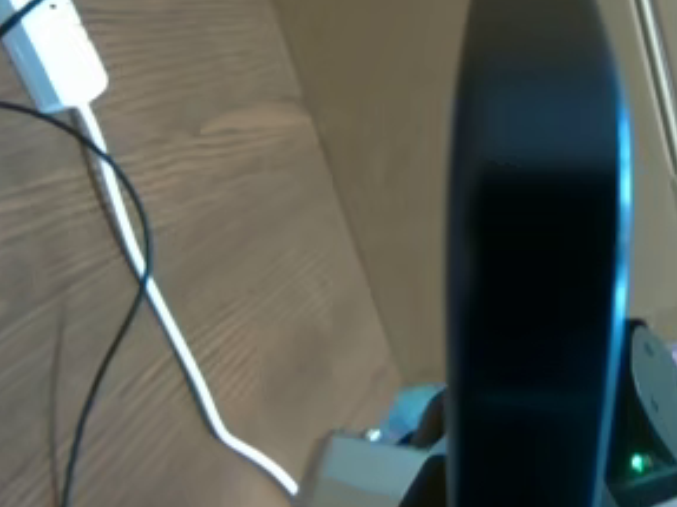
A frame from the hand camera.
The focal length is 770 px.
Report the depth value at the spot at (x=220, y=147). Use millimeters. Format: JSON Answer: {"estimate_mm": 811}
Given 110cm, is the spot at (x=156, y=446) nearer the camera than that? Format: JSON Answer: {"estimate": true}
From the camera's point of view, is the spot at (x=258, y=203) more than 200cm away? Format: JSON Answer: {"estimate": false}
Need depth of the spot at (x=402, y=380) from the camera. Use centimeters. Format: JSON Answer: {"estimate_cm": 109.7}
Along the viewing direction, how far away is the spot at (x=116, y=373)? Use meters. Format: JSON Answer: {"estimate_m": 0.622}
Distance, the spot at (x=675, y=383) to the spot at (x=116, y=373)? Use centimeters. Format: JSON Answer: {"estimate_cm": 44.1}
